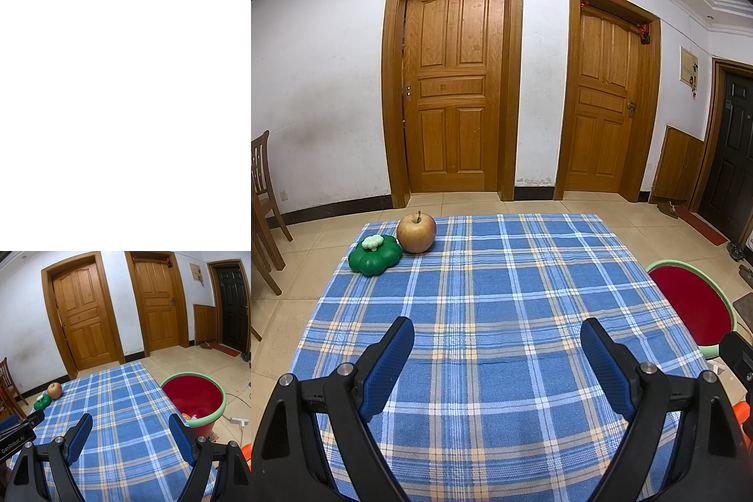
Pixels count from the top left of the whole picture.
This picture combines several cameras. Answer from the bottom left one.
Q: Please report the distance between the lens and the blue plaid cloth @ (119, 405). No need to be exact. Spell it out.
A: Thirteen inches.
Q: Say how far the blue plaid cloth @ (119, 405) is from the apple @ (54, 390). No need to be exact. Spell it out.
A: Eleven inches.
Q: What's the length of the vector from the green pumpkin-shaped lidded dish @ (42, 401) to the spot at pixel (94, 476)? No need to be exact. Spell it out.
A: Fifteen inches.
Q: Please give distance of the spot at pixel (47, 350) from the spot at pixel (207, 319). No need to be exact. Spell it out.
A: One hundred twenty inches.
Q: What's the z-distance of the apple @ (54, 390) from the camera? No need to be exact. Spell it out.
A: Sixteen inches.
